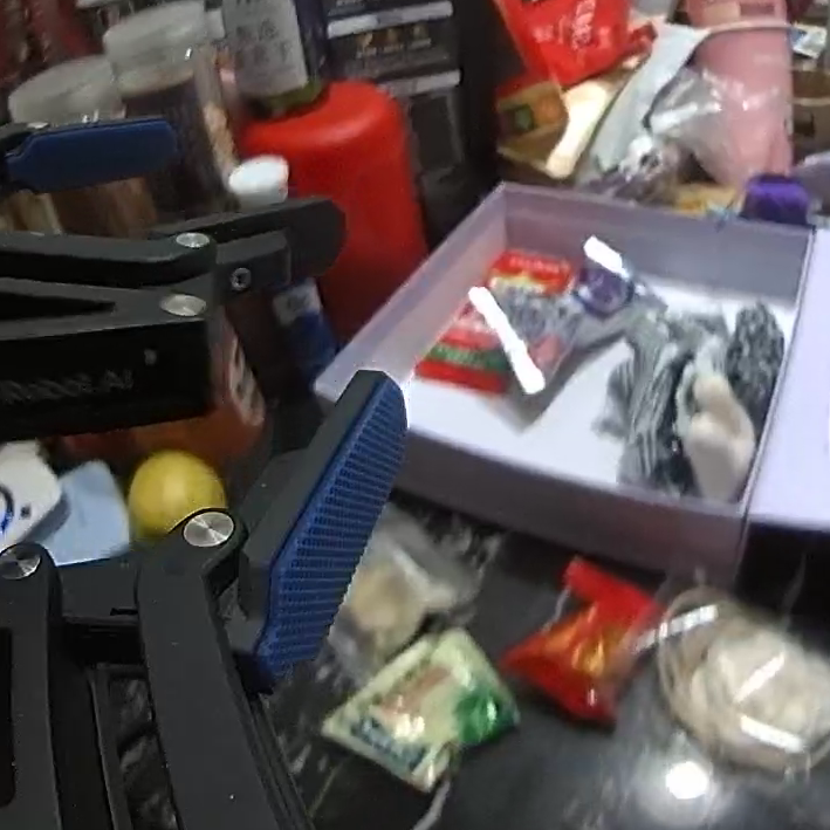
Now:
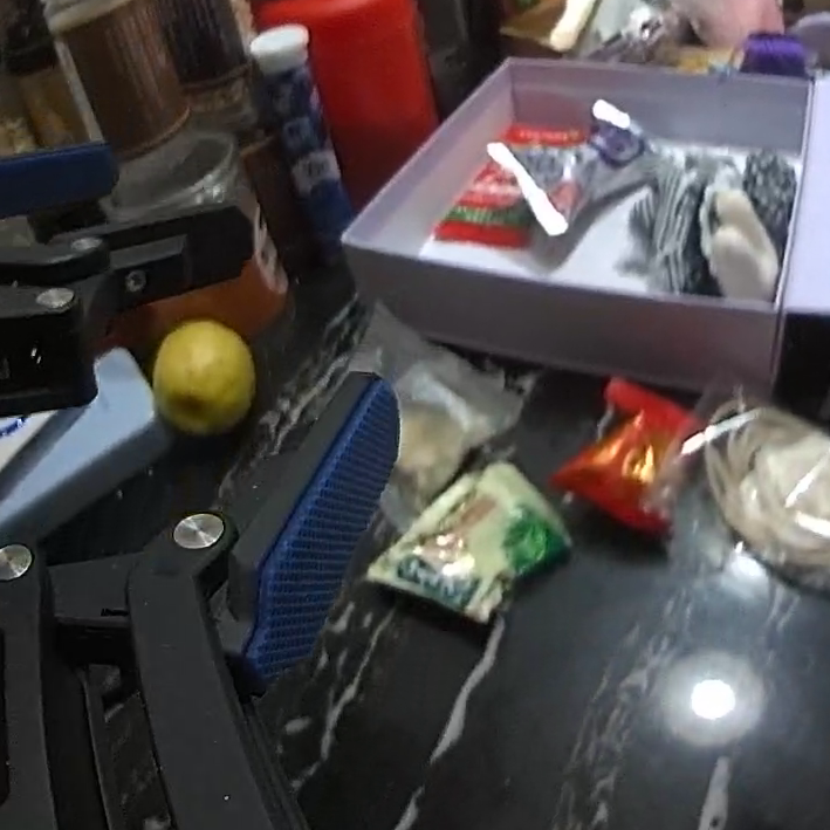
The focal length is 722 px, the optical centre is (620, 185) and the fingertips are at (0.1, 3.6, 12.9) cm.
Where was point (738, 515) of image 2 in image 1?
[684, 707]
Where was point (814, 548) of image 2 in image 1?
[752, 749]
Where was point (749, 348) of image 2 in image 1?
[713, 541]
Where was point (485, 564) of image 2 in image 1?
[434, 731]
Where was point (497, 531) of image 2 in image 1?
[449, 698]
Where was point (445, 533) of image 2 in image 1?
[399, 695]
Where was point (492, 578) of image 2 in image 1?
[440, 746]
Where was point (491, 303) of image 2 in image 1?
[461, 460]
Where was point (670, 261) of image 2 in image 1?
[643, 440]
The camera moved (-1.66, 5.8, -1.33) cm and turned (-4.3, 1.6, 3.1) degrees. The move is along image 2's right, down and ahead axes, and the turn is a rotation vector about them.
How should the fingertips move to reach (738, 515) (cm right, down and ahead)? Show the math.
Same point in image 1: (684, 707)
Lens distortion: too large to triangulate
Depth ≈ 26.0 cm
Right of the camera ≈ 4.6 cm
Down from the camera ≈ 13.0 cm
Offset = (right, down, depth) − fingertips = (4.6, 13.0, 26.0) − (0.1, 3.6, 12.9) = (4.5, 9.4, 13.1) cm
Is that point where the fingertips would close? no
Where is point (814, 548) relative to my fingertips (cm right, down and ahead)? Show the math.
Same point in image 1: (752, 749)
Lens distortion: too large to triangulate
Depth ≈ 23.9 cm
Right of the camera ≈ 7.2 cm
Down from the camera ≈ 13.6 cm
Offset = (right, down, depth) − fingertips = (7.2, 13.6, 23.9) − (0.1, 3.6, 12.9) = (7.1, 10.0, 11.0) cm
Is that point where the fingertips would close? no
